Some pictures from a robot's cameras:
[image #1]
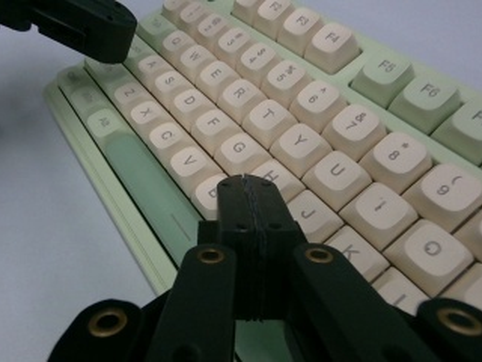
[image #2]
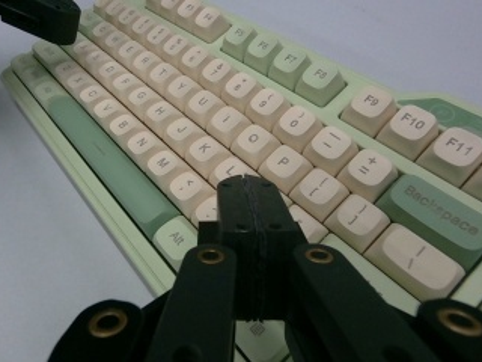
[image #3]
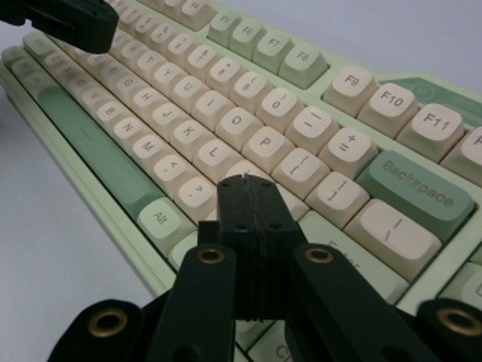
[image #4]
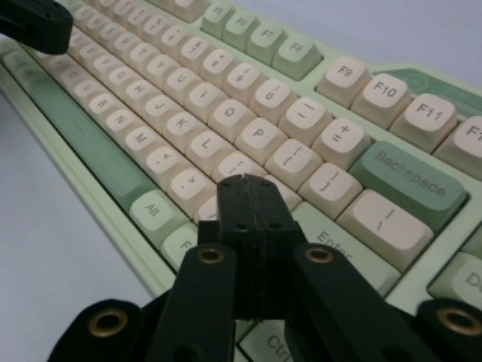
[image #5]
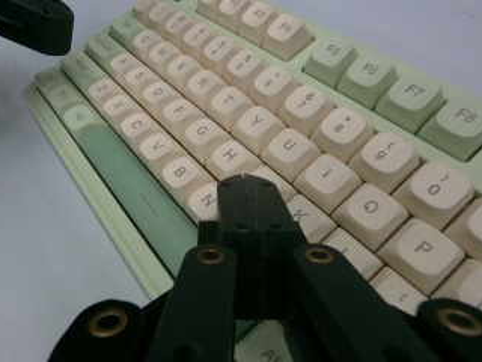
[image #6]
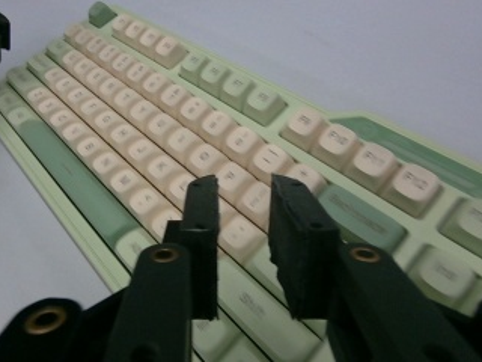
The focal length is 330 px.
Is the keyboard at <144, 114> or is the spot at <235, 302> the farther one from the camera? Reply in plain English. That would be the keyboard at <144, 114>.
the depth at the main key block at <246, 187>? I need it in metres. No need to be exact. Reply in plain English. The main key block at <246, 187> sits about 0.16 m away.
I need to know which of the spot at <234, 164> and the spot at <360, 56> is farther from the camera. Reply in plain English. The more distant is the spot at <360, 56>.
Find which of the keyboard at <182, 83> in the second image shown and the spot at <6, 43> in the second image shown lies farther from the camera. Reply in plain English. The spot at <6, 43> in the second image shown is deeper.
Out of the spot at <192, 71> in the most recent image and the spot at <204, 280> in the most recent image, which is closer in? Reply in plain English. The spot at <204, 280> in the most recent image, by the look of it.
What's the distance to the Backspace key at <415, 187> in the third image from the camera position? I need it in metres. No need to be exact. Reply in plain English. The depth is 0.12 m.
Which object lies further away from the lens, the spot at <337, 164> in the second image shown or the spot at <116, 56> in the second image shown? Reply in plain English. It would be the spot at <116, 56> in the second image shown.
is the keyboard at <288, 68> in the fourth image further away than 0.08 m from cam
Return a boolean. True
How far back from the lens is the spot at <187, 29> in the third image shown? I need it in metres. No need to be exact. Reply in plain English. Its depth is about 0.21 m.
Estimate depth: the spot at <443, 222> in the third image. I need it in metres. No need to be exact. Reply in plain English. 0.12 m.
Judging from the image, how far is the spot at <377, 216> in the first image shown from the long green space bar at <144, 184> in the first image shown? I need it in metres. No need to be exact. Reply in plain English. I get 0.09 m.
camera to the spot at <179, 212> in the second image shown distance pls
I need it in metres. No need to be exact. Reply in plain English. Maybe 0.14 m.
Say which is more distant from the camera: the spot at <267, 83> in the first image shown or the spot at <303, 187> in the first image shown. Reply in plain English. The spot at <267, 83> in the first image shown, I'd say.
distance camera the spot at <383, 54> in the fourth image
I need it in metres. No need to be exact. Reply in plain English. 0.20 m, roughly.
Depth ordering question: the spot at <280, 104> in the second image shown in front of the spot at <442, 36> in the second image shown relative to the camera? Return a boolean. True
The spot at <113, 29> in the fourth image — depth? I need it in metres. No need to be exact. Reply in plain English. I'd estimate 0.21 m.
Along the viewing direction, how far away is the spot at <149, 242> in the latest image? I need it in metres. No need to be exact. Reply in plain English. About 0.15 m from the camera.
